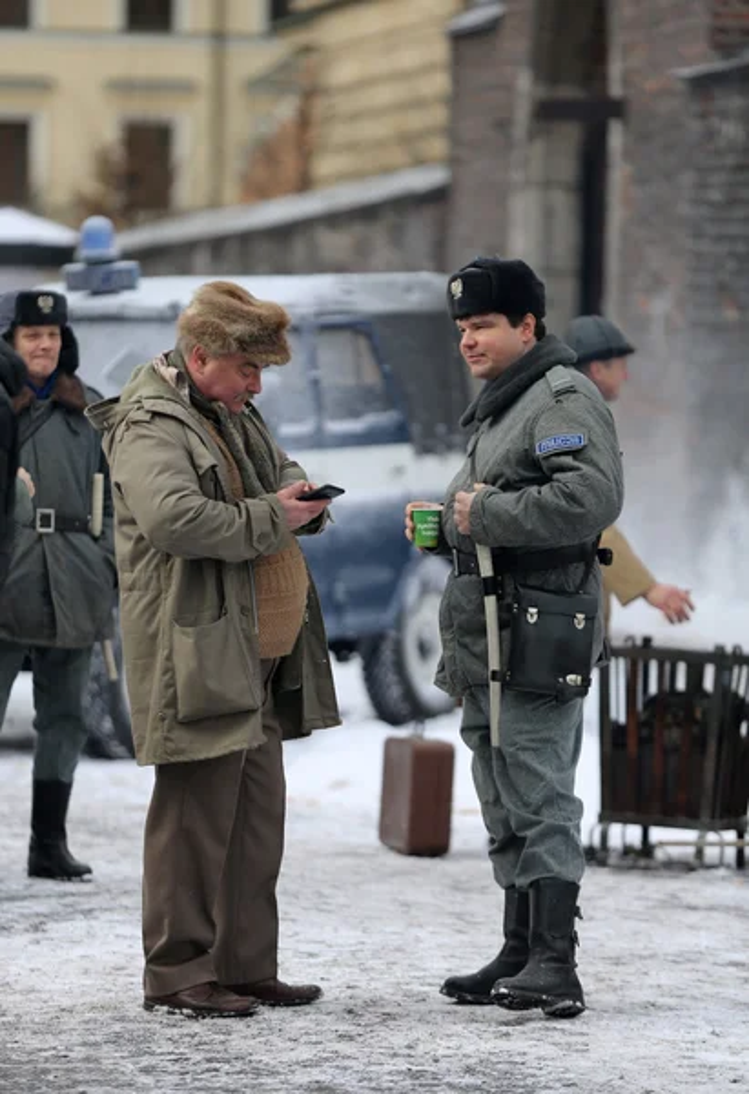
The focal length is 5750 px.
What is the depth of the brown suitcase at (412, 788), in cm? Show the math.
Opposite edges: (420, 734), (412, 856)
True size ≈ 38.9 cm
Size in the image = √((420 − 412)² + (856 − 734)²) = 122 px
Distance = focal length × true size / size in the image = 5750 × 38.9 / 122 = 1833.4 cm
